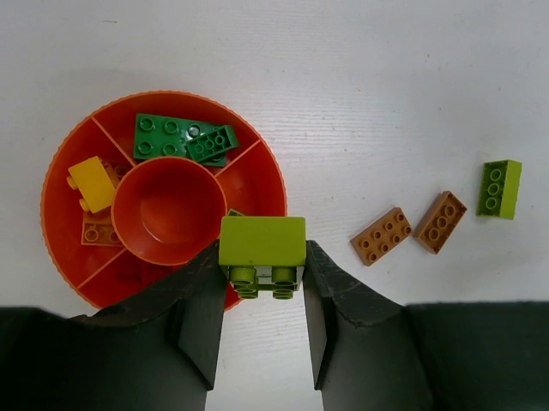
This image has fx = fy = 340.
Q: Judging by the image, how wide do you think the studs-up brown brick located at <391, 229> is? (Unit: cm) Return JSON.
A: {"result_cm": 3.4}
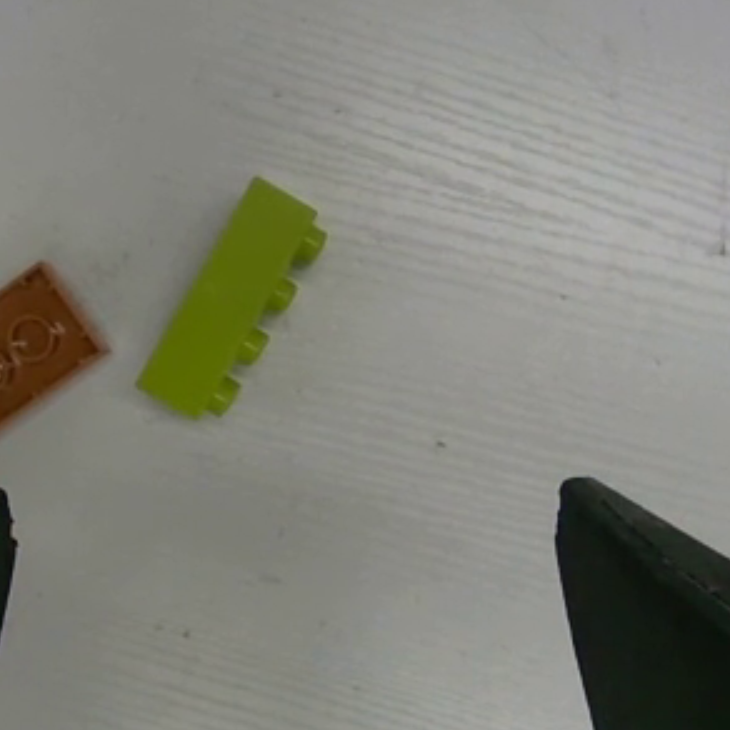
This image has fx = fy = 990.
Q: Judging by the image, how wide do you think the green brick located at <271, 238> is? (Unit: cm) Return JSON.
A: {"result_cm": 1.9}
